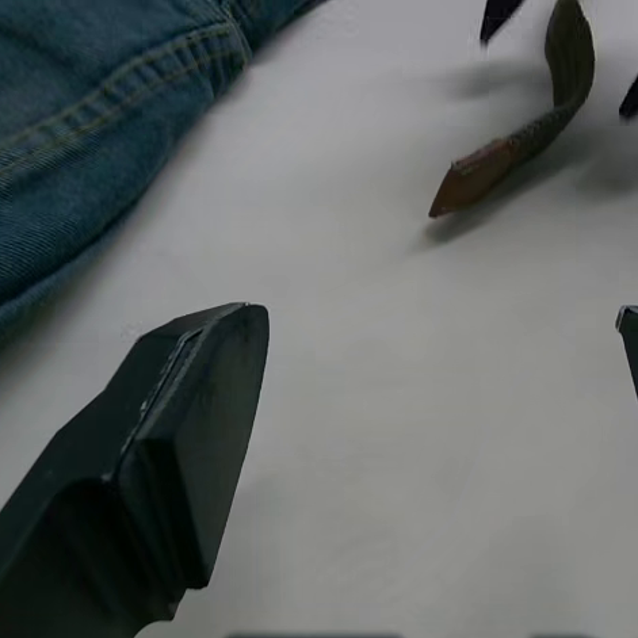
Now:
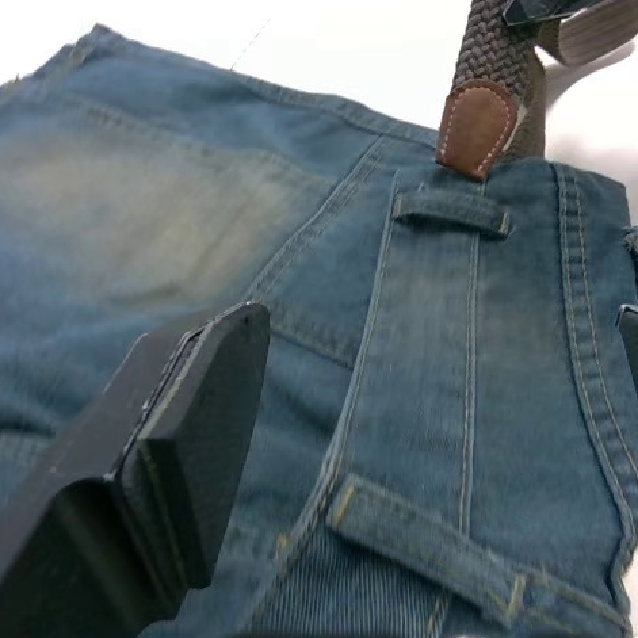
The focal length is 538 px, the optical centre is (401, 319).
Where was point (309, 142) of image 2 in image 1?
out of view
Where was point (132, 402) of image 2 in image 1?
on the gripper
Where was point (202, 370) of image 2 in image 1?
on the gripper
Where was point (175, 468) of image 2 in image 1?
on the gripper
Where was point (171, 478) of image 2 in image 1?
on the gripper
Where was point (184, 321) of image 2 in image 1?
on the gripper
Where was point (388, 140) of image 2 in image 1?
out of view
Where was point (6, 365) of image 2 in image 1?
out of view
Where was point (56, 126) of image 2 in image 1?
out of view
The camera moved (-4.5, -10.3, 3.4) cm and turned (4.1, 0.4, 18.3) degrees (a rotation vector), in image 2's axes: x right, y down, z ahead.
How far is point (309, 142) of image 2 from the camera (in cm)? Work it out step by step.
Same point in image 1: out of view, so can't triangulate
Depth ≈ 31.0 cm
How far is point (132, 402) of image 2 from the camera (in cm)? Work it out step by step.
Same point in image 1: it moves with the camera, so can't triangulate
Depth ≈ 6.3 cm
